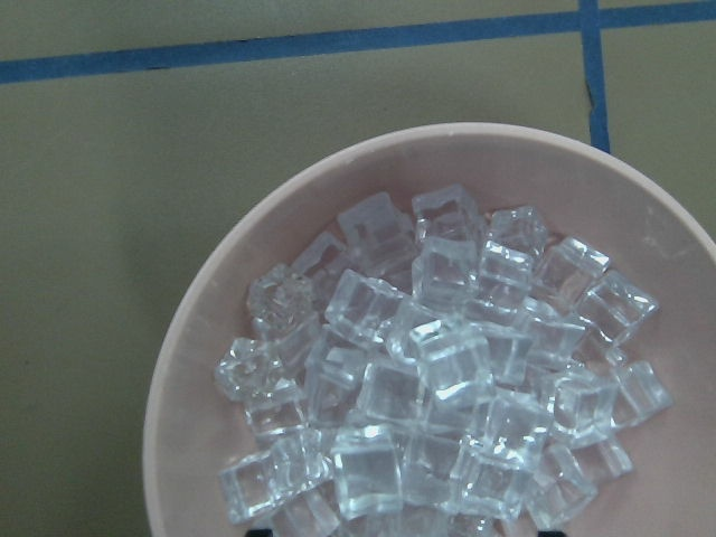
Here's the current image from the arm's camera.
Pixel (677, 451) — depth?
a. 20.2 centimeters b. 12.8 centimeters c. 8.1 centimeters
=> a
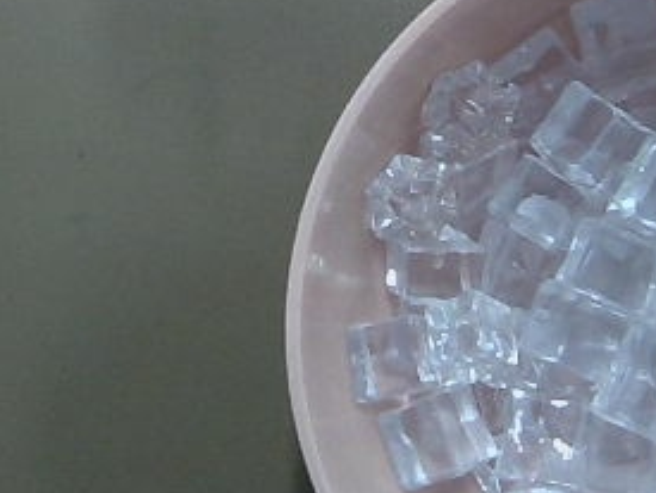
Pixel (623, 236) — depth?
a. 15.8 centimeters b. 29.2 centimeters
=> b
